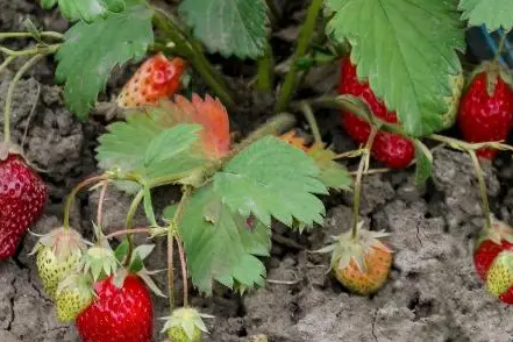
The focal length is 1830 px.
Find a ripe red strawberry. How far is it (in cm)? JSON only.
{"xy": [118, 329], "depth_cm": 61.1}
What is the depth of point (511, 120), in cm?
71.2
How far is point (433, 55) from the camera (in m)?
0.65
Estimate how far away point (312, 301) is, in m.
0.66
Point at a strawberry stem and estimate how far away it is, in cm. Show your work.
Pixel: (358, 182)
Endpoints: (351, 239), (372, 127)
Size in the image = sqrt((372 - 351)**2 + (239 - 127)**2) = 114 px
Actual size ~ 4.0 cm
Depth = focal length * actual size / size in the image = 1830 * 4.0 / 114 = 64.2 cm
